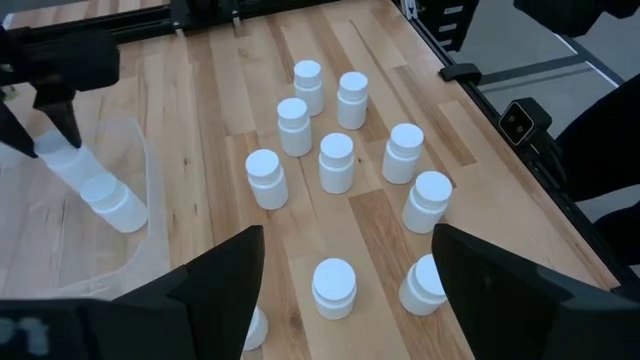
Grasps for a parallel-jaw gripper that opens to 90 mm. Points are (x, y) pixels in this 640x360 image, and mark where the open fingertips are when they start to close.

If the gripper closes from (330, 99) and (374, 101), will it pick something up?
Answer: Yes

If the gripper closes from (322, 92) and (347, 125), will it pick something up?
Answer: No

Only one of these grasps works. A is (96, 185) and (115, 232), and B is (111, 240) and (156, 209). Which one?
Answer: A

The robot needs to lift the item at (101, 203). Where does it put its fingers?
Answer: [[86, 215], [144, 190]]

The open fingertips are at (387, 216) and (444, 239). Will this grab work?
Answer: No

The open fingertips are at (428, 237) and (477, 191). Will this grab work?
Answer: No

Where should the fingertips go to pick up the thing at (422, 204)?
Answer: [[400, 191], [453, 215]]

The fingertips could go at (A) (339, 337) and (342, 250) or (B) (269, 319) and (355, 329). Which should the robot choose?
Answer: A

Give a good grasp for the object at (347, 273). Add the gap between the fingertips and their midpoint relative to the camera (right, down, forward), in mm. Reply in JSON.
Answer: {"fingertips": [[302, 290], [365, 290]], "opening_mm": 57, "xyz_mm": [11, 97, 294]}

